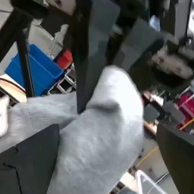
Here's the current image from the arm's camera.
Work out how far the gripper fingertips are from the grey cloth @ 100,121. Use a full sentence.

The distance separating the grey cloth @ 100,121 from the fingertips is 1.0 cm.

